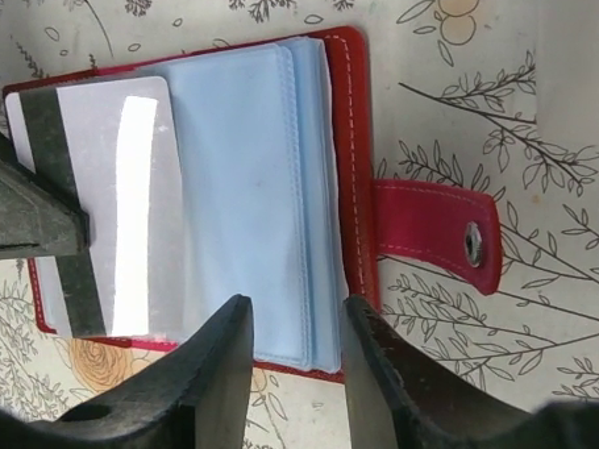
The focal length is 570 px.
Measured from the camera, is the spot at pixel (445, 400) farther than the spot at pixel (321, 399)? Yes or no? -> No.
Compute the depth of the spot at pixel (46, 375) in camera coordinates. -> It's 26.1 centimetres away.
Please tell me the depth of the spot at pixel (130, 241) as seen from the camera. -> Close to 18.8 centimetres.
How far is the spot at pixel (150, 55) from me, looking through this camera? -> Close to 19.5 centimetres.
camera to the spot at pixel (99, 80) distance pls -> The camera is 18.4 centimetres from the spot at pixel (99, 80).
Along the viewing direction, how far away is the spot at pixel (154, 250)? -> The camera is 18.8 centimetres from the spot at pixel (154, 250).
